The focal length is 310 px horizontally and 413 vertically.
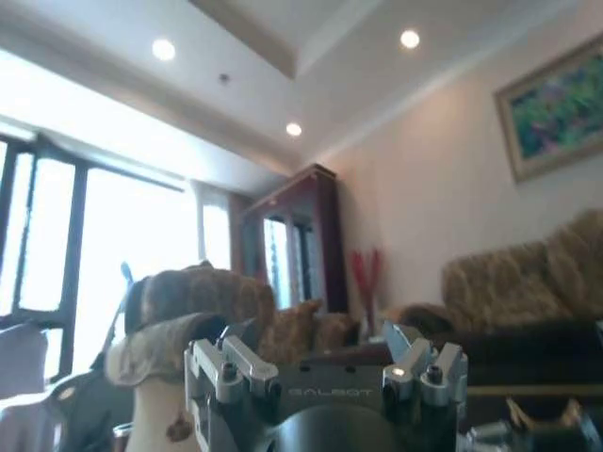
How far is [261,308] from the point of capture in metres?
2.054

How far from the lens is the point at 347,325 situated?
194.4 cm
